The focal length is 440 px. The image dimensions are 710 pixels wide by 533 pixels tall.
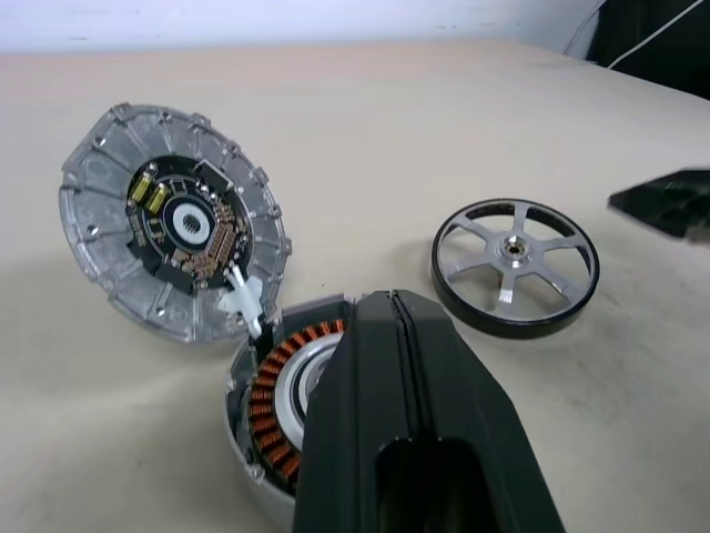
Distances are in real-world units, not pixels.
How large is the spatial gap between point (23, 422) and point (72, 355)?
32mm

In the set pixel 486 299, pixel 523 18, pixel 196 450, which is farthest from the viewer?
pixel 523 18

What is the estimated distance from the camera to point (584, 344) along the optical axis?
8.23 inches

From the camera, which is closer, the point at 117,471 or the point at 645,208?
the point at 117,471

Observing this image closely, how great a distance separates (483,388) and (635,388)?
0.168m

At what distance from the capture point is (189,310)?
0.146 metres

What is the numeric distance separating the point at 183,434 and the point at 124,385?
3.6 centimetres

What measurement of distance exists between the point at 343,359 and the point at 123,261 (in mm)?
93

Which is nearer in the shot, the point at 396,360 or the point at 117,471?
the point at 396,360

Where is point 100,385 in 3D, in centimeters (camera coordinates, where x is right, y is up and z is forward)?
(-10.1, -4.9, 17.6)

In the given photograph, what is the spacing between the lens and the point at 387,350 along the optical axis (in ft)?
0.232

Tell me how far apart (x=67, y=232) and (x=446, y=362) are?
0.111 metres

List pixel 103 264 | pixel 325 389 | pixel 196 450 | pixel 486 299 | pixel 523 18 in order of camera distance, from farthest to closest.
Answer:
pixel 523 18, pixel 486 299, pixel 196 450, pixel 103 264, pixel 325 389

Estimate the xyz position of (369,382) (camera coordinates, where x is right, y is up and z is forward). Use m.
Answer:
(0.003, -0.017, 0.065)

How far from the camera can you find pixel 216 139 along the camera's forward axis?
0.596 feet

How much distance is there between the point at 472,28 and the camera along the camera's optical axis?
85.2 centimetres

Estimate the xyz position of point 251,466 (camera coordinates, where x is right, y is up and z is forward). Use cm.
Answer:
(-2.9, -5.9, 12.6)

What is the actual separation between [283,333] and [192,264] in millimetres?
44

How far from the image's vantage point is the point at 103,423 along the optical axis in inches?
6.41

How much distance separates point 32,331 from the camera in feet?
0.640

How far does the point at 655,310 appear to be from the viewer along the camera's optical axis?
9.12 inches

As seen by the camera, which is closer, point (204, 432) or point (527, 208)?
point (204, 432)

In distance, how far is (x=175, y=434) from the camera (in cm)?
16.2
